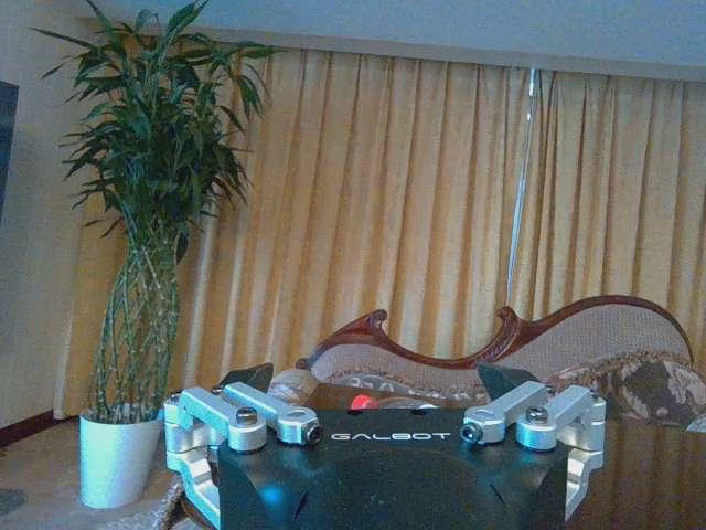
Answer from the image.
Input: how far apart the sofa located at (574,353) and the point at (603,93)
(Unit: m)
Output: My estimate is 1.62 m.
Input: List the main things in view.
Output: Potted plant, curtains, sofa, cushions, dark tabletop, robot gripper.
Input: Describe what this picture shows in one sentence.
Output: A robot gripper is in the foreground of a room with a tall potted plant, yellowish curtains and an ornate wood-trimmed sofa.
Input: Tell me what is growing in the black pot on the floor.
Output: The pot is white; it holds a tall, leafy green plant.
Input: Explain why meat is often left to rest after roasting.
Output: Resting lets the juices settle back into the meat, so less runs out when it is sliced.
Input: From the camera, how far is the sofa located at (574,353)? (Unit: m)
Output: That's 1.81 m.
